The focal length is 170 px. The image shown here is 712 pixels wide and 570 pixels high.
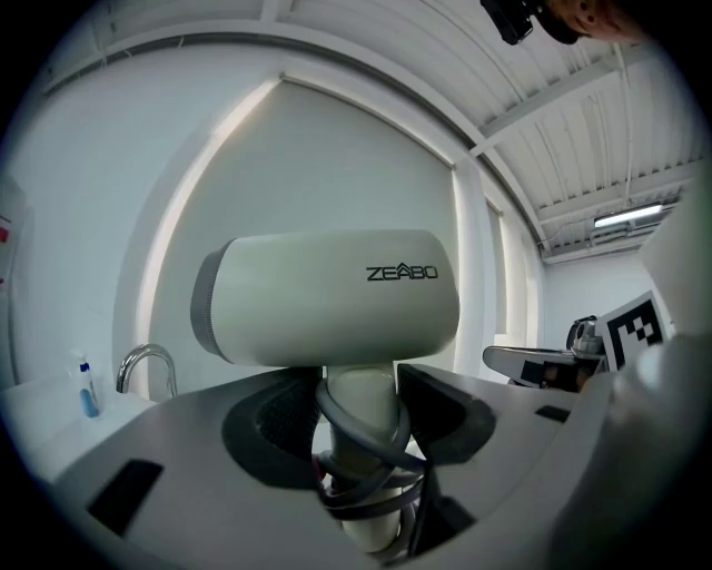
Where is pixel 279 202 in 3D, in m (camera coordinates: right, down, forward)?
(-0.292, -0.309, 0.564)

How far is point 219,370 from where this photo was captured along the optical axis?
16.45 inches

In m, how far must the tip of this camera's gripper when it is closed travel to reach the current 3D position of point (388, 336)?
0.054

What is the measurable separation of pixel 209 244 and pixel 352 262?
62.8 cm

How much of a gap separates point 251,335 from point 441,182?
1.455 meters

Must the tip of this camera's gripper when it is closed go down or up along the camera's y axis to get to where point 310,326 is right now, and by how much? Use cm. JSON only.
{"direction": "up", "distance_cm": 3.7}

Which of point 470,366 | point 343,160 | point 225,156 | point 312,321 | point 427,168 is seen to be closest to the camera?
point 312,321

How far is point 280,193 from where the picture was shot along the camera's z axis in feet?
1.862

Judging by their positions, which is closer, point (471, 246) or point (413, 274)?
point (413, 274)

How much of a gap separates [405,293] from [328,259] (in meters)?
0.034

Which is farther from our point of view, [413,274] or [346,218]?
[346,218]

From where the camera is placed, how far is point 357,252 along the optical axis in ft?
0.231

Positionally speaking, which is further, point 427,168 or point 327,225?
point 427,168

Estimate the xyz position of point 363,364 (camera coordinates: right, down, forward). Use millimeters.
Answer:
(3, 38, 74)

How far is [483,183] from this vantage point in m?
1.303

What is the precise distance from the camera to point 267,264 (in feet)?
0.218

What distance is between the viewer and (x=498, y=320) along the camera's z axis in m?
1.354

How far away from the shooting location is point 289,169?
58.9cm

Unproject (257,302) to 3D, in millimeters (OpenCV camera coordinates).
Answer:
(-40, 7, 62)

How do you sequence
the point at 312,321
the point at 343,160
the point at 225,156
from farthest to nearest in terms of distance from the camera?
the point at 343,160 → the point at 225,156 → the point at 312,321

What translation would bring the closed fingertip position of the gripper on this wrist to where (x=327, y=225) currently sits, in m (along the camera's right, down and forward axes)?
(-0.126, -0.287, 0.531)

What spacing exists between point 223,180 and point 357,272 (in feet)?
2.454

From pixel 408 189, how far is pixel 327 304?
41.17 inches

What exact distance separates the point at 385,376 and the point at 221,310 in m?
0.080

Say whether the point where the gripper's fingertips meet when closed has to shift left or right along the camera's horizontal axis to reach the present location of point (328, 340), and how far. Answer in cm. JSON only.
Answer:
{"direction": "left", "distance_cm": 1.9}

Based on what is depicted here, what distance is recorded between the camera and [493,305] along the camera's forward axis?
964 mm

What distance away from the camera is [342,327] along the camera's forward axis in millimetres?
64
